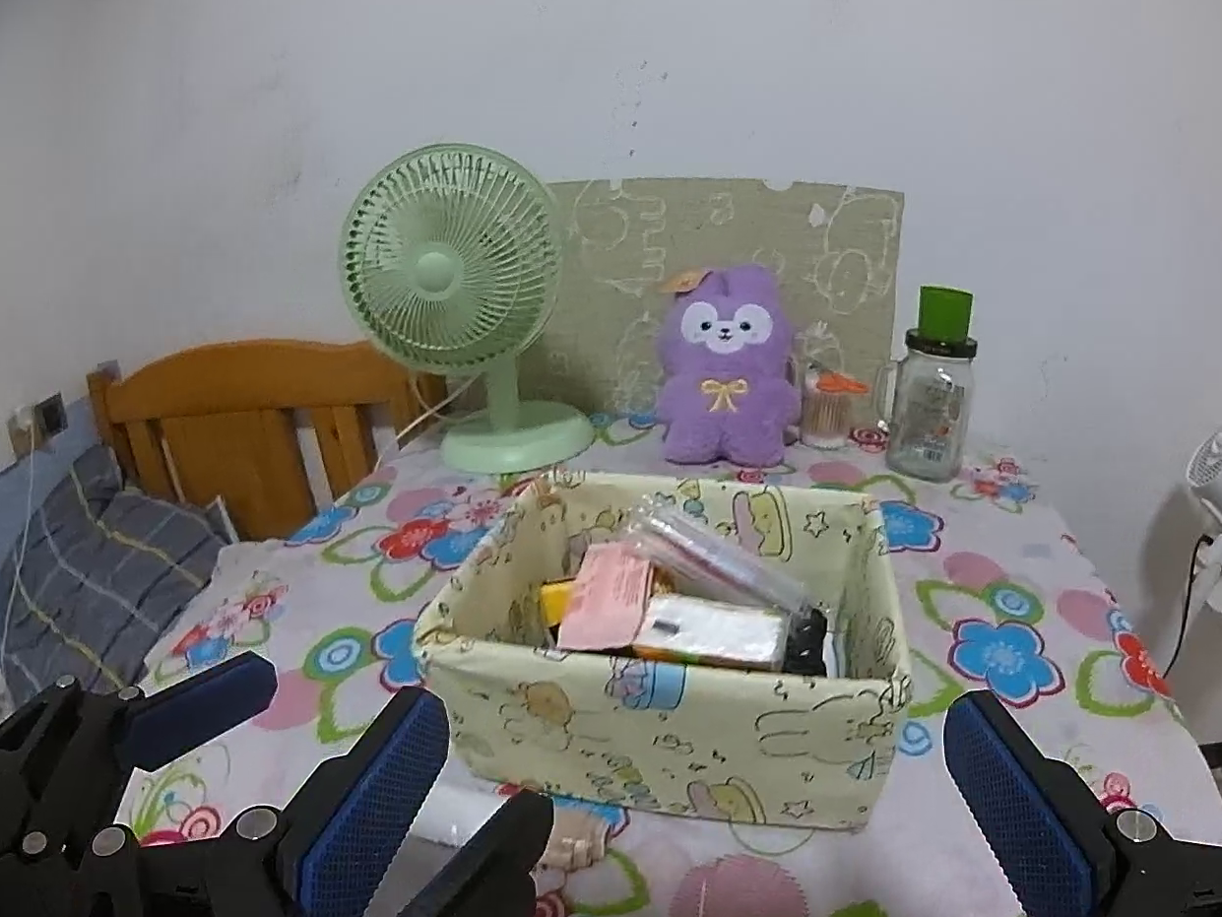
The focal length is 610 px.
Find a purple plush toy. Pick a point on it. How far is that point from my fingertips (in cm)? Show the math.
Where the fingertips would meet: at (699, 689), depth ≈ 12.9 cm
Purple plush toy: at (730, 400), depth ≈ 57.2 cm
Ahead = object depth - fingertip depth = 57.2 - 12.9 = 44.3 cm
Right of the fingertips ≈ 3.2 cm
Down from the fingertips ≈ -15.3 cm
Total distance = √(ahead² + right² + down²) = √(44.3² + 3.2² + (-15.3)²) = 47.0 cm
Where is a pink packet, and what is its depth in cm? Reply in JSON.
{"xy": [604, 614], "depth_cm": 27.7}
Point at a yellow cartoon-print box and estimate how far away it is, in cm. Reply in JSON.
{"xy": [637, 734], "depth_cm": 22.3}
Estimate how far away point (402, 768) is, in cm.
8.8
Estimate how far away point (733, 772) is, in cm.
22.7
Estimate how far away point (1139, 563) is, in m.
0.73
